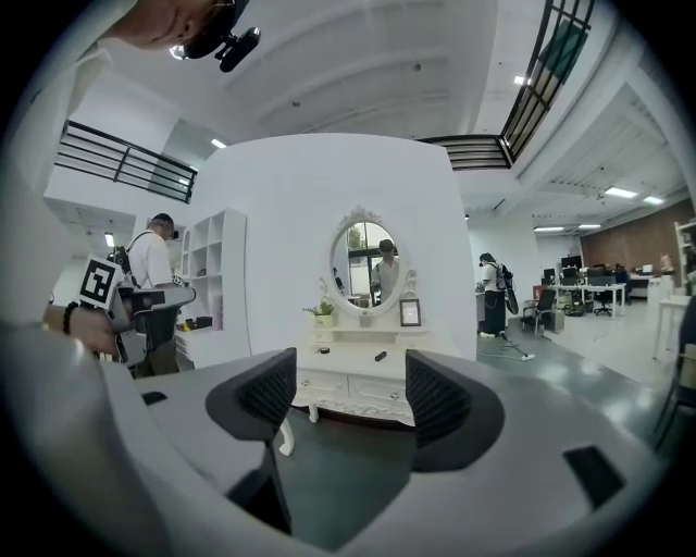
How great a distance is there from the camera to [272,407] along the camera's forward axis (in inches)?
2.49

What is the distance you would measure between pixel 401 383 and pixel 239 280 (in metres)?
1.60

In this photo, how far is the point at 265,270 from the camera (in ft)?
4.54

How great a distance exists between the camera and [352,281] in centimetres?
110.7

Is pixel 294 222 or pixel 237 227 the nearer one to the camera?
pixel 294 222

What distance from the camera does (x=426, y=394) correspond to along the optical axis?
68 mm

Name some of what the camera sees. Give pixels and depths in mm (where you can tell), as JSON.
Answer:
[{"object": "oval mirror", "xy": [365, 260]}, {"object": "person", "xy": [148, 286]}, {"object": "tube", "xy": [378, 357], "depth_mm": 695}]

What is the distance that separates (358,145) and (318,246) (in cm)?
88.8

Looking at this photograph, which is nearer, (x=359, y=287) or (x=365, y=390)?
(x=365, y=390)

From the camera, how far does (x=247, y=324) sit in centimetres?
147.2

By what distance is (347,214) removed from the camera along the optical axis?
3.659ft

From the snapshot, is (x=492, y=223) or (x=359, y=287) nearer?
(x=359, y=287)

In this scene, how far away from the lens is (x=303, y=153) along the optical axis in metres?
1.30

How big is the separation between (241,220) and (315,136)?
1.11m

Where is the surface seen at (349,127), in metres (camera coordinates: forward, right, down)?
(3.565, -0.028, -3.935)

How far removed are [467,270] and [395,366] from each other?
70.6cm

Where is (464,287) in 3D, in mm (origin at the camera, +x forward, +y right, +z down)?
(878, 690, 82)

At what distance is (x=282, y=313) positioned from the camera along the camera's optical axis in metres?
1.30
